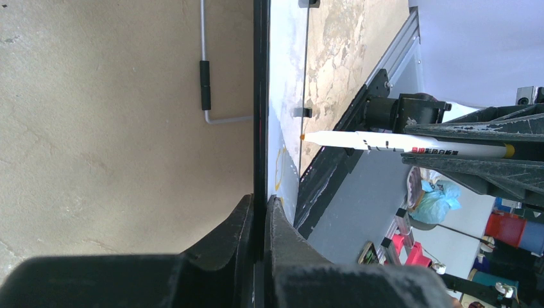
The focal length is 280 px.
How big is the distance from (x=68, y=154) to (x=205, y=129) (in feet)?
0.433

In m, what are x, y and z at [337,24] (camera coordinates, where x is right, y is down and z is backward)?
(0.100, -0.218, -0.451)

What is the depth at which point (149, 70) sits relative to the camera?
26.1 centimetres

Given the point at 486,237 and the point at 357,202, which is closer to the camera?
the point at 357,202

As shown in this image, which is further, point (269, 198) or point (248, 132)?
point (248, 132)

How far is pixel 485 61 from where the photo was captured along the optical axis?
0.653 metres

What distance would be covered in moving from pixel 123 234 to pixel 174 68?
0.576ft

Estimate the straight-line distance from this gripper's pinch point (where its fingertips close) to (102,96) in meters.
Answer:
0.185

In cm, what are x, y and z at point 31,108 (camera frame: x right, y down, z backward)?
(-18.5, -3.6, -20.6)

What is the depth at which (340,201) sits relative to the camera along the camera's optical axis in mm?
592

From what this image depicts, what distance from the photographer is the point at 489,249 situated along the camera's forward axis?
231.0cm

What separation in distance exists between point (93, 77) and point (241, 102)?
161mm

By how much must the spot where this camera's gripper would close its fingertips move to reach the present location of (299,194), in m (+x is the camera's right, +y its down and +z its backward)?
(0.049, 0.042, -0.333)

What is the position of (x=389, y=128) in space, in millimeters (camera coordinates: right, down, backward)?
(217, -53, -527)

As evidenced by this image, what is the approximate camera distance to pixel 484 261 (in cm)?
228.9

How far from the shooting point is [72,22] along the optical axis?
211 millimetres

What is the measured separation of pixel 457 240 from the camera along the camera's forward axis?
232.0cm

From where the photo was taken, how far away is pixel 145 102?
264 millimetres

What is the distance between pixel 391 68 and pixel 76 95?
609 millimetres

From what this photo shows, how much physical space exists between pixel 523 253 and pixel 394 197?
7.281 ft

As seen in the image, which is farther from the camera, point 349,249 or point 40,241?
point 349,249

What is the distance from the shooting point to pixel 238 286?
7.0 cm

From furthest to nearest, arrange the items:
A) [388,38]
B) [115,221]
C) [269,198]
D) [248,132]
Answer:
[388,38]
[248,132]
[115,221]
[269,198]

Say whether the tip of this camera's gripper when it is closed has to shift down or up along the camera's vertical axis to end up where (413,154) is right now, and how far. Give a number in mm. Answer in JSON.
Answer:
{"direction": "up", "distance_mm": 25}

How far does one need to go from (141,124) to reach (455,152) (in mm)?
258

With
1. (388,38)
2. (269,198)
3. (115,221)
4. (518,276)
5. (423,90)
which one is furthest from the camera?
(518,276)

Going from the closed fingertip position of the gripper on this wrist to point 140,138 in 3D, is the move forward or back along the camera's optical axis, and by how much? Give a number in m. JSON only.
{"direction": "forward", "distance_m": 0.120}
